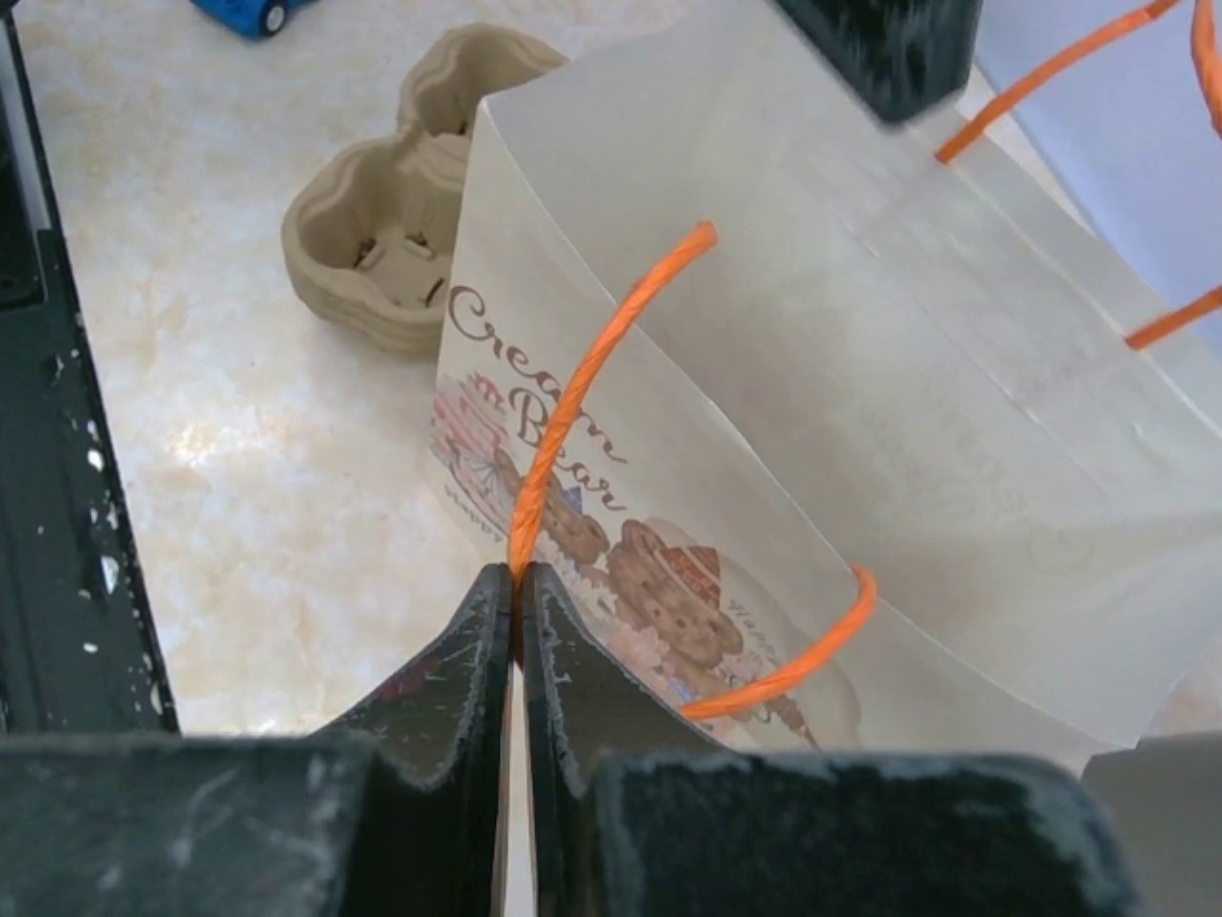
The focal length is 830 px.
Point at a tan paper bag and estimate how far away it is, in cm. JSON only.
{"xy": [1085, 469], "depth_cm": 23.7}
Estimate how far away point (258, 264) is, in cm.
48.0
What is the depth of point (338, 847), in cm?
3.1
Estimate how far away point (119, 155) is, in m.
0.49
